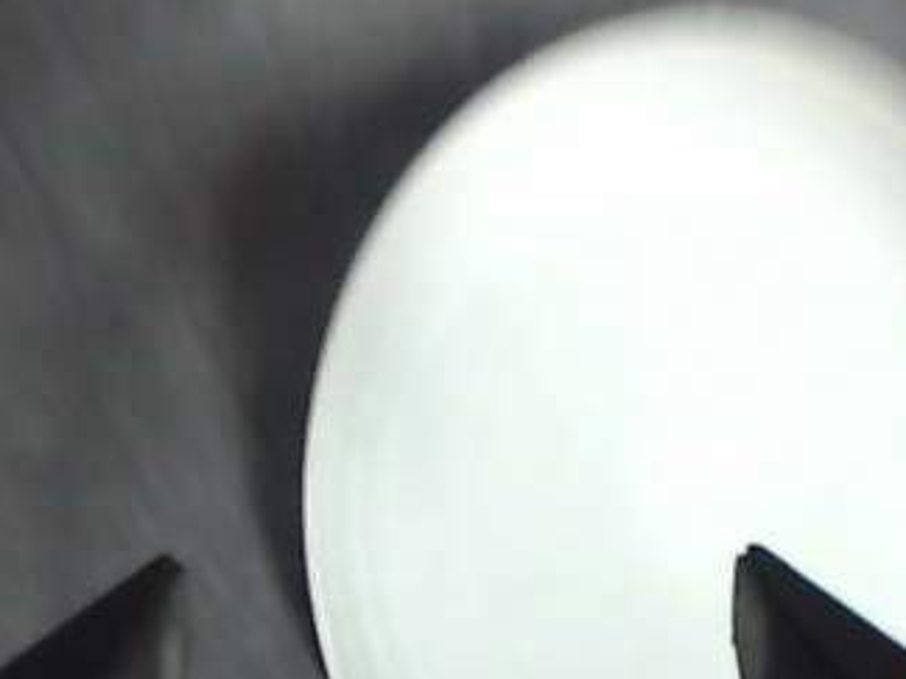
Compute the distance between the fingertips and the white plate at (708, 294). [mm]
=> 182 millimetres
